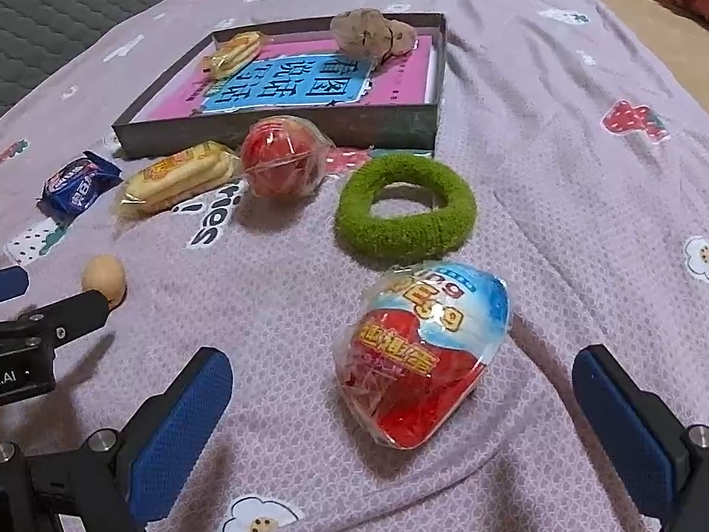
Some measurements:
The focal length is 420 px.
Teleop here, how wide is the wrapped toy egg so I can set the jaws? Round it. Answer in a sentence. The real-world width of the wrapped toy egg is close to 0.05 m.
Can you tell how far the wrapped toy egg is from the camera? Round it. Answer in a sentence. The depth at the wrapped toy egg is 0.13 m.
